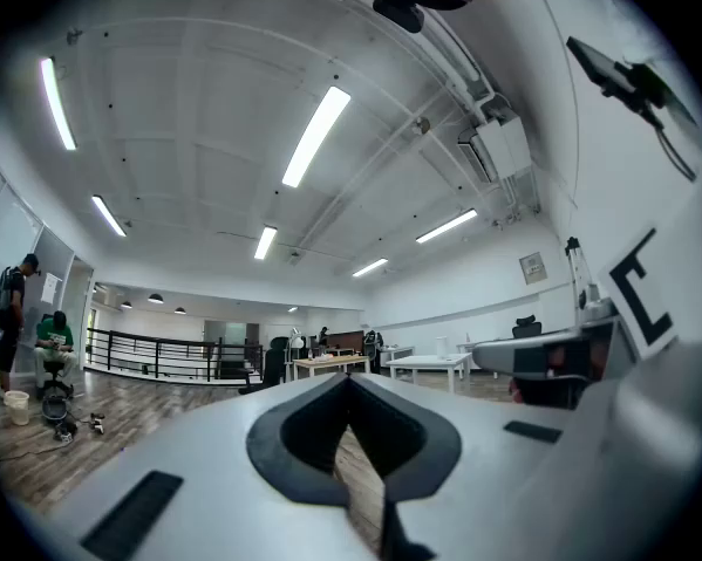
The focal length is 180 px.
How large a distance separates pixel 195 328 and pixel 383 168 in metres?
8.20

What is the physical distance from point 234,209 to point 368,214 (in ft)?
9.56

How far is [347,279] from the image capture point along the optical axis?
21.427ft

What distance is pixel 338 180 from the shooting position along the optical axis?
2.88m

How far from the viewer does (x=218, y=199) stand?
296.3 centimetres

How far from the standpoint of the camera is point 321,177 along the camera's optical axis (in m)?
2.79

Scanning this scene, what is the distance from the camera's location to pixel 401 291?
5.49 m

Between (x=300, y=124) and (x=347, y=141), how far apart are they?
71.0 cm

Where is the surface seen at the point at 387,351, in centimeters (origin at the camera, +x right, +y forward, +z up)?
(97.0, 444.0, -189.7)

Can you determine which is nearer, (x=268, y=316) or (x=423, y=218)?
(x=423, y=218)

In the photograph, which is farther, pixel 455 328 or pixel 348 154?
pixel 455 328

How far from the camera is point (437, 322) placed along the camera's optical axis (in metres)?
4.44

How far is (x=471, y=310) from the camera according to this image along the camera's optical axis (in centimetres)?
375.4

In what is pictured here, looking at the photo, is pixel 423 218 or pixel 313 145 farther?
pixel 423 218

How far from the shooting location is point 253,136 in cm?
200.0

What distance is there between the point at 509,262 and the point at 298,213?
15.714ft

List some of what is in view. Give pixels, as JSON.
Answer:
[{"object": "lamp", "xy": [293, 339]}]

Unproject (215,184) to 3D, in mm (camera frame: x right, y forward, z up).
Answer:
(-2574, 2627, 1857)
